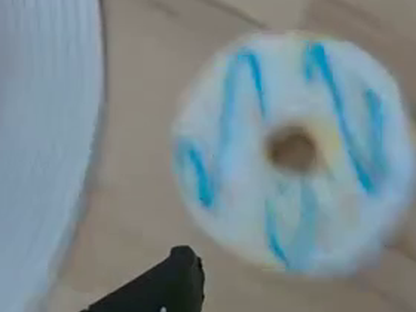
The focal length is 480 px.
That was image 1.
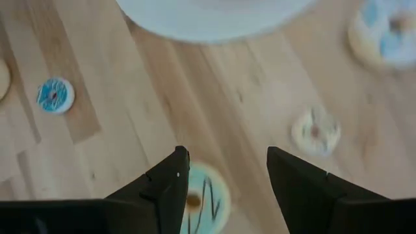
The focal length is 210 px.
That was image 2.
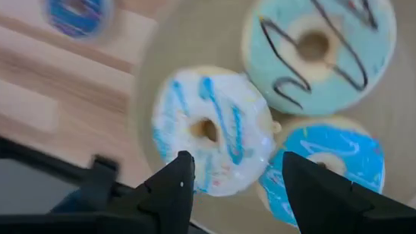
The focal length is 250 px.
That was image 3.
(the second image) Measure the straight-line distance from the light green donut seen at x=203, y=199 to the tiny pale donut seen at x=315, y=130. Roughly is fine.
14 cm
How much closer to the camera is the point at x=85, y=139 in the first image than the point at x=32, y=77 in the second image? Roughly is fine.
10 cm
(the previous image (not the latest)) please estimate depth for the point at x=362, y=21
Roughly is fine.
21 cm
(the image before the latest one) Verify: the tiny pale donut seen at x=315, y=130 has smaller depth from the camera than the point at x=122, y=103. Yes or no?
yes
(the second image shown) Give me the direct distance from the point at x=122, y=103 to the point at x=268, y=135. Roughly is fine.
19 cm
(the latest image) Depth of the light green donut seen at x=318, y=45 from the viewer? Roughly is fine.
14 cm
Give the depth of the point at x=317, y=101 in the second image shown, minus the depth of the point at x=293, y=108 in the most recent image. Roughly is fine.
9 cm
